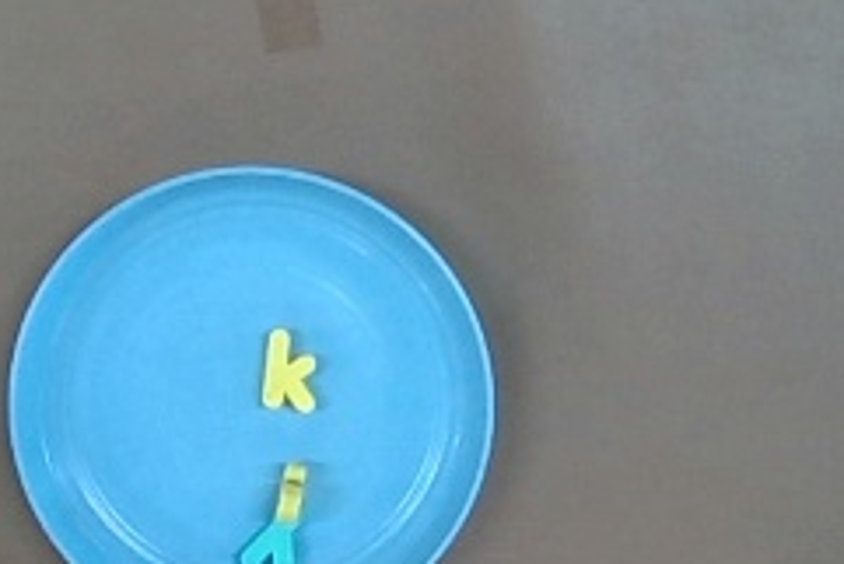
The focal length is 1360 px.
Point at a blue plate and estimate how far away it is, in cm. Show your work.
Position in the image: (148, 443)
Edges: (12, 406), (492, 406)
Span in pixels = 492 - 12 = 480 px
Real span ≈ 19.7 cm
Depth = focal length · real span / span in pixels = 1360 · 19.7 / 480 = 55.8 cm
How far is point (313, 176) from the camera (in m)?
0.55
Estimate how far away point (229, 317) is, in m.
0.57
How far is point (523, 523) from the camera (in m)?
0.59
